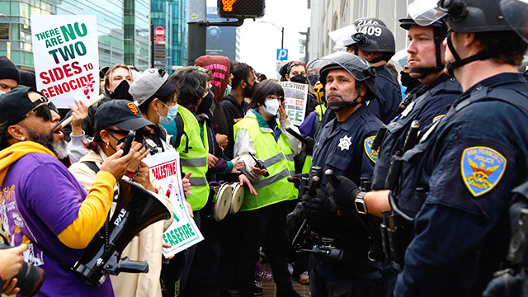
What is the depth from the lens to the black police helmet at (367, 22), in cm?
481.6
